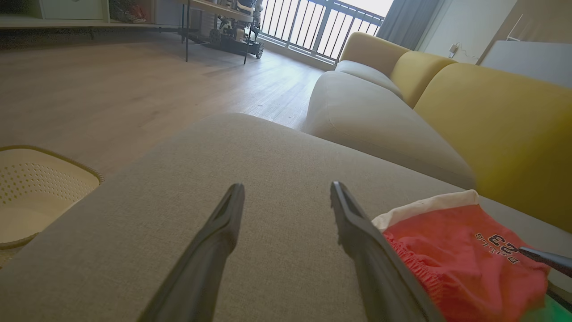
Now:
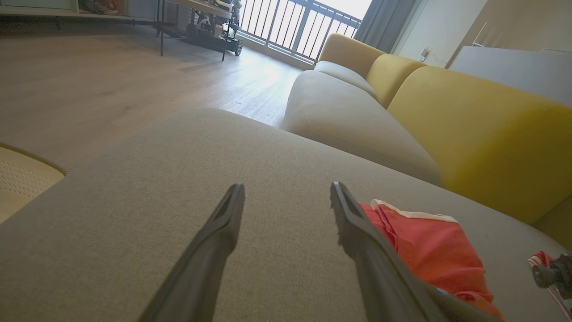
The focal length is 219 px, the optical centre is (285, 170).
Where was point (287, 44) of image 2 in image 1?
[307, 45]
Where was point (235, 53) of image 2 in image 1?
[256, 56]
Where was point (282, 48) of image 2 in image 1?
[302, 49]
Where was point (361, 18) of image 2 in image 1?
[384, 15]
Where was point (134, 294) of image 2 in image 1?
hidden
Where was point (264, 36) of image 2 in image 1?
[285, 38]
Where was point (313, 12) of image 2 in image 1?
[334, 11]
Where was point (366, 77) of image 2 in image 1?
[390, 76]
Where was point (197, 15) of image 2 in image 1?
[220, 20]
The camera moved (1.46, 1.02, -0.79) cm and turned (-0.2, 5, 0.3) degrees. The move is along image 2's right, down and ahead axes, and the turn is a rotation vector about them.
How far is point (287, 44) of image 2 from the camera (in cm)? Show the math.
In image 1: (307, 45)
Lens distortion: small
Without the rotation = (307, 45) rotated by (0.2, -5, -0.3) degrees = (287, 45)
Shift in y = 45 - 44 = 1 px, too small to triangulate
Depth by eye ≈ 367.1 cm
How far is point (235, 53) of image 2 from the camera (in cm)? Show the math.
In image 1: (256, 56)
Lens distortion: small
Without the rotation = (256, 56) rotated by (0.2, -5, -0.3) degrees = (236, 53)
Shift in x = 236 - 235 = 1 px, too small to triangulate
Depth by eye ≈ 276.0 cm
